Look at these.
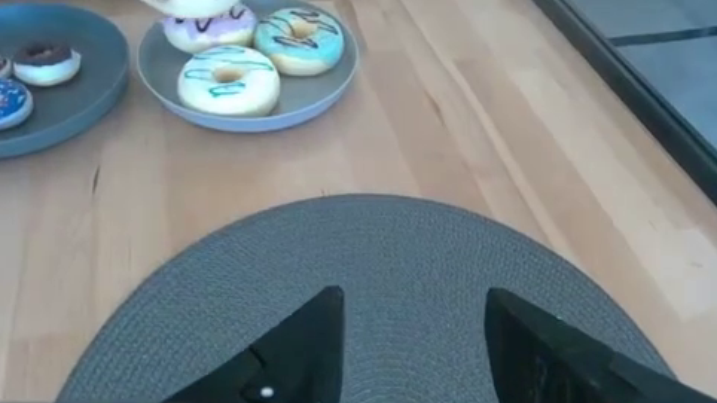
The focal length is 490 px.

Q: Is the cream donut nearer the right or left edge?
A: left
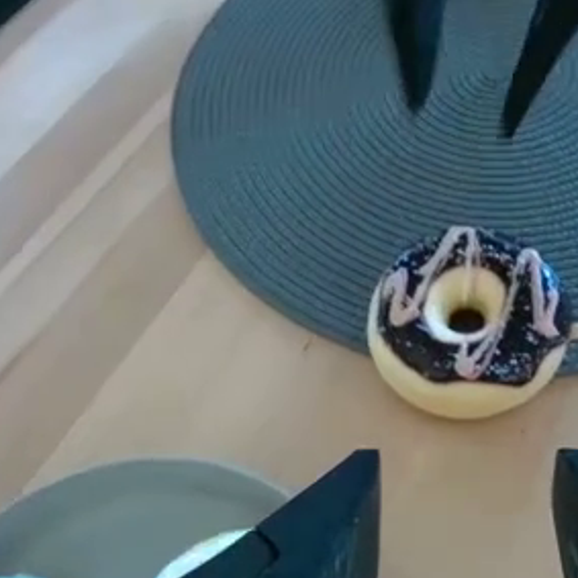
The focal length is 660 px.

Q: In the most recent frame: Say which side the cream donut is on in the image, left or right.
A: right
